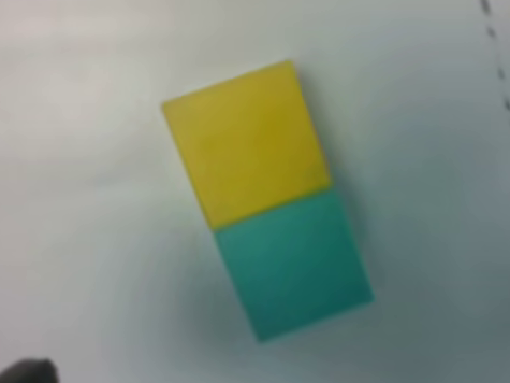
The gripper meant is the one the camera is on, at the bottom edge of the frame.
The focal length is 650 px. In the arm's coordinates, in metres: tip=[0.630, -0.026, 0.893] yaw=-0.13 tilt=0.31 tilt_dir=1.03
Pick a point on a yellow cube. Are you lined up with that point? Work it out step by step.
Yellow cube: at (243, 130)
Where the gripper would land: (252, 253)
Offset right in the image ≈ -0.006 m
Offset up in the image ≈ 0.047 m
Image right, in the arm's axes = (cos(yaw), sin(yaw)) = (cos(-0.13), sin(-0.13)) = (0.992, -0.130)
Image up, in the arm's axes = (-sin(yaw), cos(yaw)) = (0.130, 0.992)
Move = offset right × image right + offset up × image up = -0.006 × (0.992, -0.130) + 0.047 × (0.130, 0.992) = (0.000, 0.047) m
Target = tip + move = (0.630, -0.026) + (0.000, 0.047) = (0.630, 0.021) m
Length of the move = √(0.000² + 0.047²) = 0.047 m
Lined up (within 0.02 m)? 0.047 ≥ 0.02, so no
